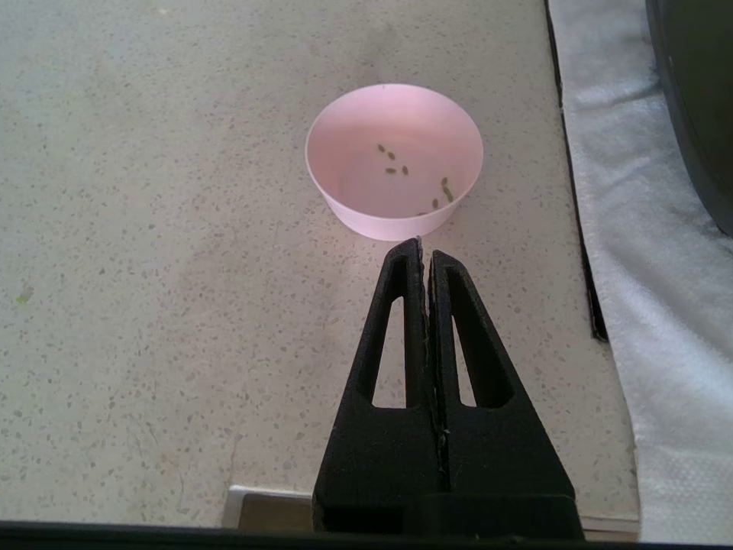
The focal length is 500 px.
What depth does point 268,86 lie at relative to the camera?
42.0cm

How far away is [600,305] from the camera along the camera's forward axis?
31.2 centimetres

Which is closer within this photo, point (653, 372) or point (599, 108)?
point (653, 372)

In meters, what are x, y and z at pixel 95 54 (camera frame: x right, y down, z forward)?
(-0.241, -0.196, 0.441)

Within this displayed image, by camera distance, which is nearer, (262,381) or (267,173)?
(262,381)

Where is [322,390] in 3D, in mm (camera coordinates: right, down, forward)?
(-26, 68, 292)

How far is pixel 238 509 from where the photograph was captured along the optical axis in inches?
10.27

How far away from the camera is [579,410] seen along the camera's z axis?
0.937 ft

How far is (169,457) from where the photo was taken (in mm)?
274

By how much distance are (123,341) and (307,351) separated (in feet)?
0.379

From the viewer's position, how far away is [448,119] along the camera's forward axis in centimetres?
35.3

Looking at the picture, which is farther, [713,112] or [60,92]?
[60,92]

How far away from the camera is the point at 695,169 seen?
277 mm

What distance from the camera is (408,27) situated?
46.3 centimetres

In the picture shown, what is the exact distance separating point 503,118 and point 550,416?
0.242 meters

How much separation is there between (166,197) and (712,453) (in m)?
0.383

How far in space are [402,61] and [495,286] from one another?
0.760 feet
